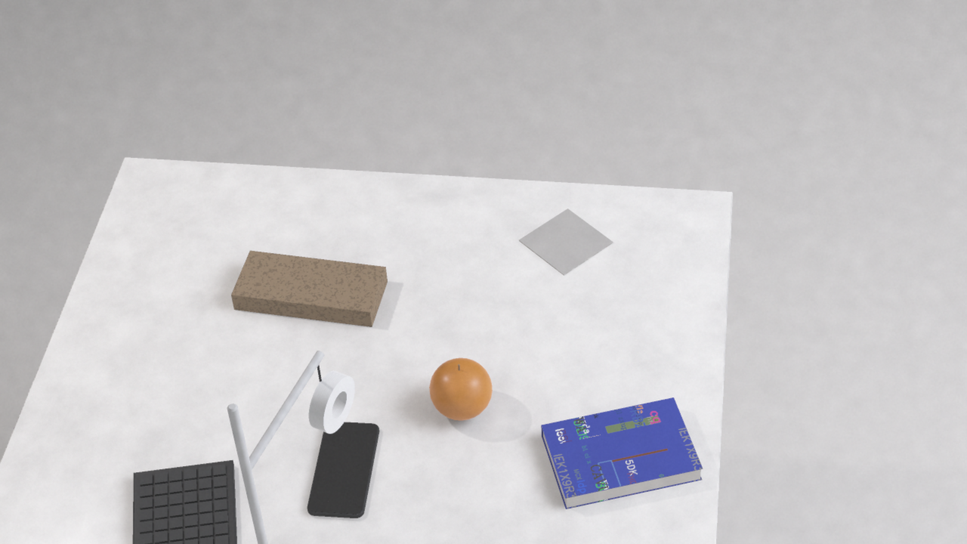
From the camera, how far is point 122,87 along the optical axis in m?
4.336

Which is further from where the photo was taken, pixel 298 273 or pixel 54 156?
pixel 54 156

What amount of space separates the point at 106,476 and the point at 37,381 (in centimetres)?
20.9

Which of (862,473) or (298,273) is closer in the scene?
(298,273)

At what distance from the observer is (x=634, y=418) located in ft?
7.574

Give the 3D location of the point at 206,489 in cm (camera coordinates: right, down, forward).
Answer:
(-35.7, 28.0, 226.9)

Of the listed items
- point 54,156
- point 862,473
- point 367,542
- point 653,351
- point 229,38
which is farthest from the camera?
point 229,38

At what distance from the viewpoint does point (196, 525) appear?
2.227m

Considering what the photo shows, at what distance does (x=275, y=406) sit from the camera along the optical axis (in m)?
2.380

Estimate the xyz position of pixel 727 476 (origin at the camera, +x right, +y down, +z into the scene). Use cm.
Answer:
(47.4, 39.7, 341.6)

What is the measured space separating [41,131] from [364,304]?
6.621 feet

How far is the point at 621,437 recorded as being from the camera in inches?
90.05

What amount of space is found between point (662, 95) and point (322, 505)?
219.6cm

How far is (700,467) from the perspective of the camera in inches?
88.46

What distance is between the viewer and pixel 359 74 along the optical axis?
4.331m

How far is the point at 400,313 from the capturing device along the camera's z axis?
2.492 meters

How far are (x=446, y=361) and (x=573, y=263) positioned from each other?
0.302 m

